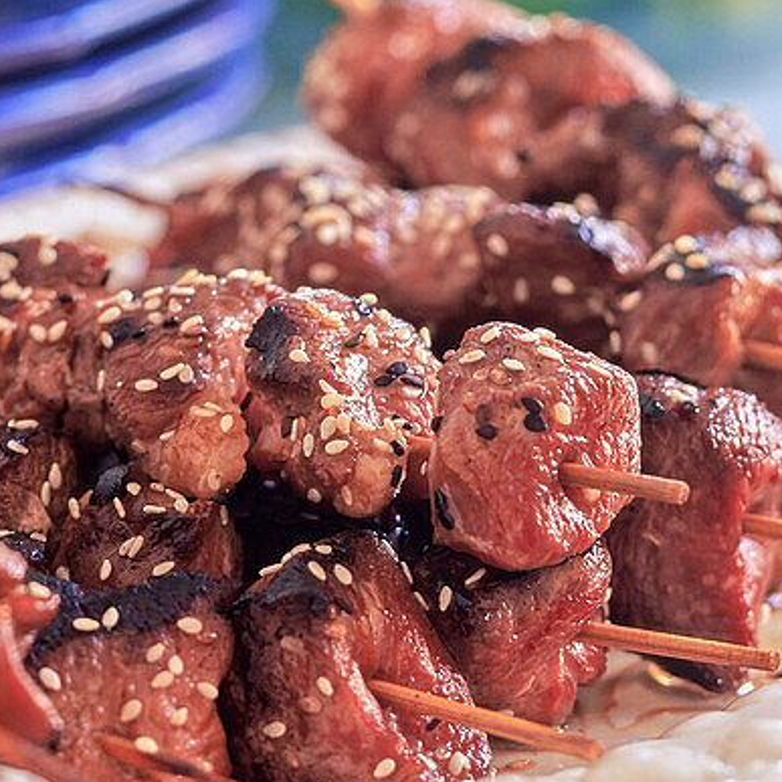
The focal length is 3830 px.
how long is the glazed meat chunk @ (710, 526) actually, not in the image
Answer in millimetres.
About 43 mm

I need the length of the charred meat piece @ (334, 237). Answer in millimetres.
About 49 mm

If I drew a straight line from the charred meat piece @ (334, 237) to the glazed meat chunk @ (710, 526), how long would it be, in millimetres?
About 87 mm

